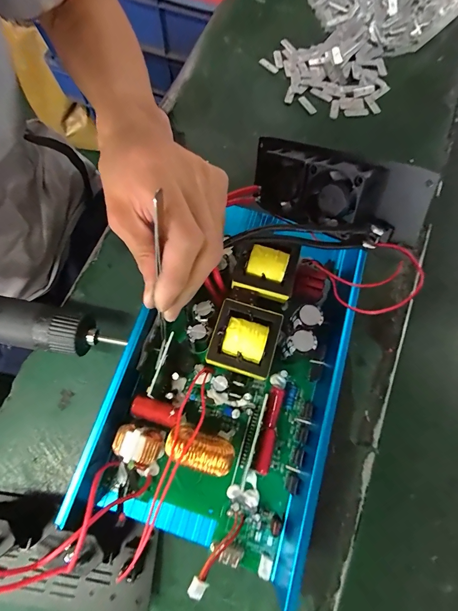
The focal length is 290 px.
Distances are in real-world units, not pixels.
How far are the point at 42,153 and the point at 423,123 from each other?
434 mm

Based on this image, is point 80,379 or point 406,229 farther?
point 80,379

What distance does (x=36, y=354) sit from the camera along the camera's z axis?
237 mm

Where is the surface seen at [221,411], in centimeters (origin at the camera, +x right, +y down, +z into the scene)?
(-0.7, 7.8, 21.2)

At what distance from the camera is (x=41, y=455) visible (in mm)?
215

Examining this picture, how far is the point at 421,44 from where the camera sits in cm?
36.1

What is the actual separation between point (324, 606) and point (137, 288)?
0.889 feet

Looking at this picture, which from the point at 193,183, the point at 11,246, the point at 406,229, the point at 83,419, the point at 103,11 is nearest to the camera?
the point at 193,183

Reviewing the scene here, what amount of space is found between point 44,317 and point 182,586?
8.13 inches

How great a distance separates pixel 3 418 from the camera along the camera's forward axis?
0.223 m

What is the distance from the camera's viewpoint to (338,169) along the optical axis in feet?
0.616

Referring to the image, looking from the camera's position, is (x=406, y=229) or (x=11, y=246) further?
(x=11, y=246)

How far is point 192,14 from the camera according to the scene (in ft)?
1.991

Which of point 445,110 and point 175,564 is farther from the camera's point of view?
point 445,110

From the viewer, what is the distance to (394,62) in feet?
1.150

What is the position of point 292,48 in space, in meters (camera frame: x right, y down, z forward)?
(0.070, -0.288, 0.353)

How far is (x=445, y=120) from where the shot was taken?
13.02 inches

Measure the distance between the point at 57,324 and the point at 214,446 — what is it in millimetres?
134

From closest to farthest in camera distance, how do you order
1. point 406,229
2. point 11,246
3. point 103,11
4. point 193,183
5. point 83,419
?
point 193,183
point 406,229
point 83,419
point 103,11
point 11,246

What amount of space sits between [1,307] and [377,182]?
264 mm

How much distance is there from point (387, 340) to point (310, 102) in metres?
0.263

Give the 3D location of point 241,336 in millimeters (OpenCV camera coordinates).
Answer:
(8, 22, 200)

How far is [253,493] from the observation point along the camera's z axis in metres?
0.192
